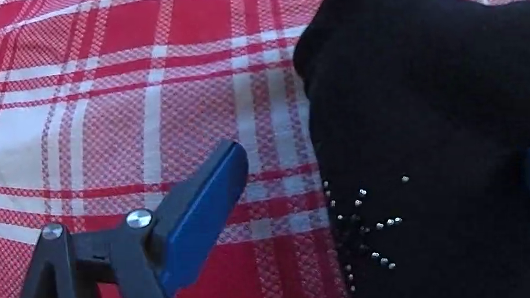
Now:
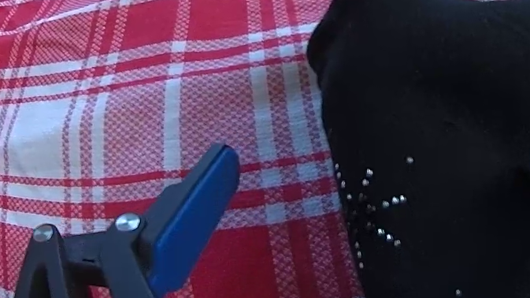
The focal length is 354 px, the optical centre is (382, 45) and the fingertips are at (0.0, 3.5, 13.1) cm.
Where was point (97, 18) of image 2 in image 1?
[77, 20]
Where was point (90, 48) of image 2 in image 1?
[69, 52]
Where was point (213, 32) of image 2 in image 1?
[195, 35]
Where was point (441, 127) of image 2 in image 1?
[435, 143]
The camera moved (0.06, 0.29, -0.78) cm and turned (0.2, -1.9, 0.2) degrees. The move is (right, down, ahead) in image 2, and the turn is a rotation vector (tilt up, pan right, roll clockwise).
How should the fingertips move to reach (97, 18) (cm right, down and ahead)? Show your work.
Same point in image 1: (77, 20)
Lens distortion: too large to triangulate
Depth by eye ~ 15.3 cm
Right of the camera ~ -16.2 cm
Down from the camera ~ -1.6 cm
Offset = (right, down, depth) - fingertips = (-16.2, -1.6, 15.3) - (0.0, 3.5, 13.1) = (-16.2, -5.1, 2.2) cm
Would closing now pinch that exact spot? no
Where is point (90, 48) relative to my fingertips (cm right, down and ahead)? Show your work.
Same point in image 1: (69, 52)
Lens distortion: too large to triangulate
Depth by eye ~ 14.1 cm
Right of the camera ~ -15.6 cm
Down from the camera ~ 0.1 cm
Offset = (right, down, depth) - fingertips = (-15.6, 0.1, 14.1) - (0.0, 3.5, 13.1) = (-15.6, -3.4, 1.0) cm
Would closing now pinch that exact spot? no
